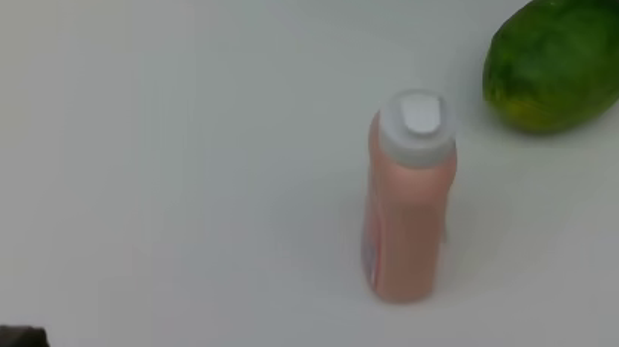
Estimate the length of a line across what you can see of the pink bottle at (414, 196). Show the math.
Actual size: about 3.1 cm
Edge pixels: (368, 193), (447, 199)
Size in pixels = sqrt((447 - 368)^2 + (199 - 193)^2) = 79 px
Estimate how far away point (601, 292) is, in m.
0.402
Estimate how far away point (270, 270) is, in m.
0.409
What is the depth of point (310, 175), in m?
0.441
